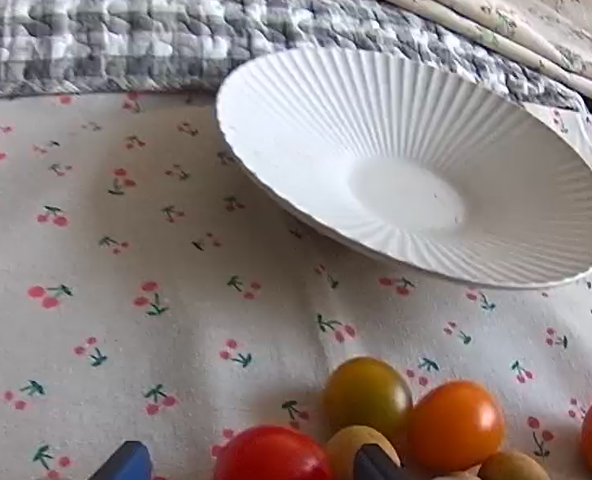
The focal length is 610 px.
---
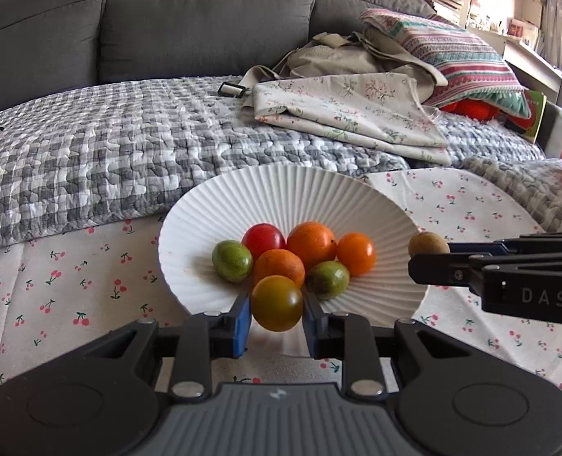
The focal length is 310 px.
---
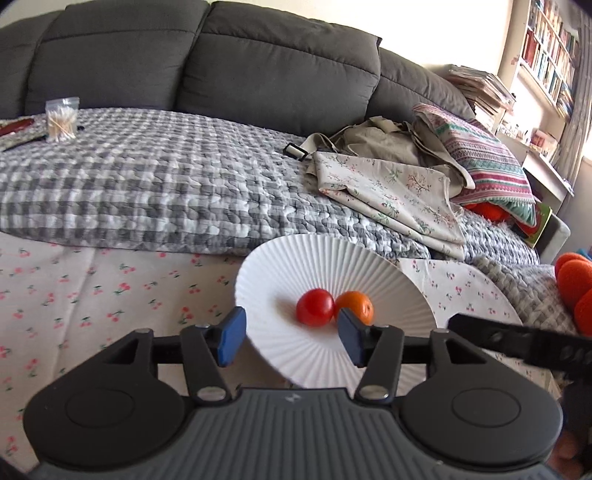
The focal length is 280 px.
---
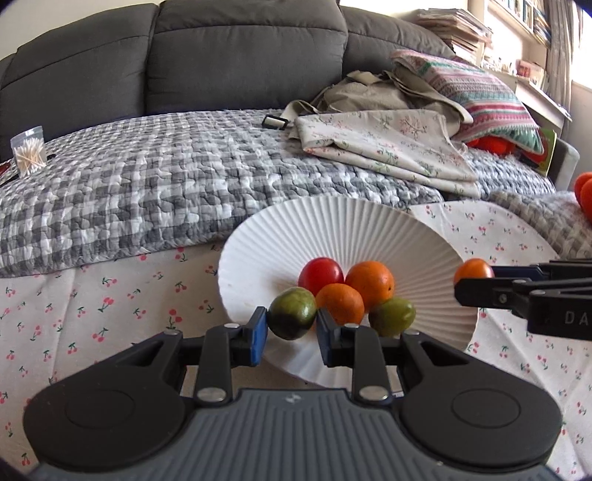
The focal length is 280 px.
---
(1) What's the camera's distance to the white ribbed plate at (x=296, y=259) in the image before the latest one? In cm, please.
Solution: 31.2 centimetres
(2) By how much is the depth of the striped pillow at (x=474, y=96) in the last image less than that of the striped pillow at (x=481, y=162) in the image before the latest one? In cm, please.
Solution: 9.0 centimetres
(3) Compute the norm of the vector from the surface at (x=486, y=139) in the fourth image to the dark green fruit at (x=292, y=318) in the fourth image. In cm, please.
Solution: 70.8 centimetres
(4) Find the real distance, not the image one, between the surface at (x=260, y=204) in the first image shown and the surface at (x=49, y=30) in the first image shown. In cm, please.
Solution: 18.0 centimetres
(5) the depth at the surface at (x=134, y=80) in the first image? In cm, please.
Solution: 34.7 centimetres
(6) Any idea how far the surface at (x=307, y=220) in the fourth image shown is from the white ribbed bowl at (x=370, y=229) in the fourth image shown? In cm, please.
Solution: 6.6 centimetres
